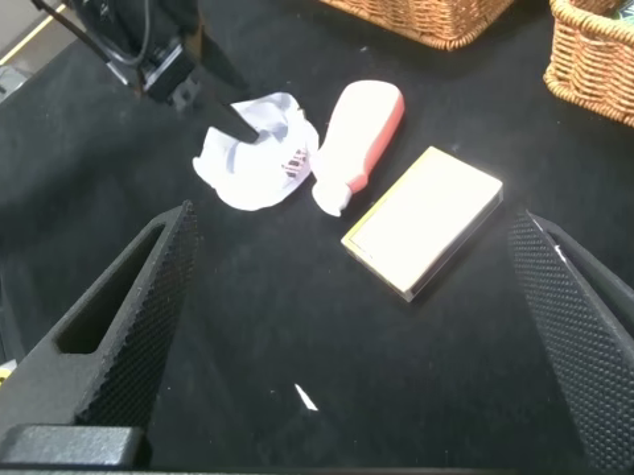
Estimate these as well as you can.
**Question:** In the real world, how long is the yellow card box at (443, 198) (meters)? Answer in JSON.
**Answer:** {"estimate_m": 0.096}

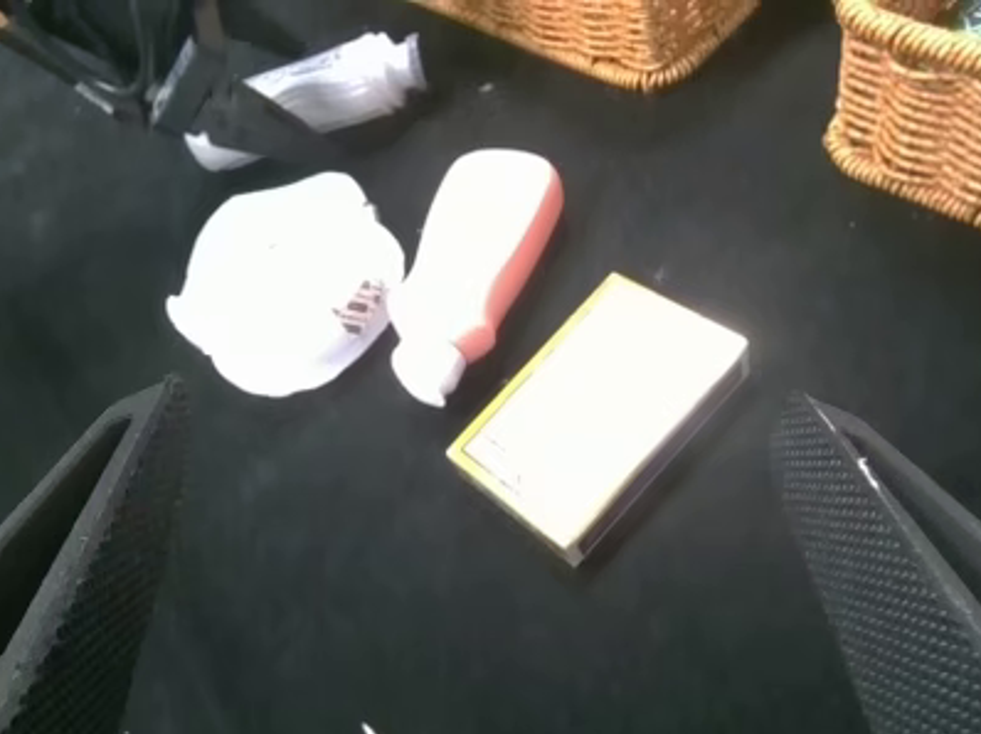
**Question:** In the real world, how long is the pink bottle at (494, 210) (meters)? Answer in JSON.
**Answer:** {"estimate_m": 0.111}

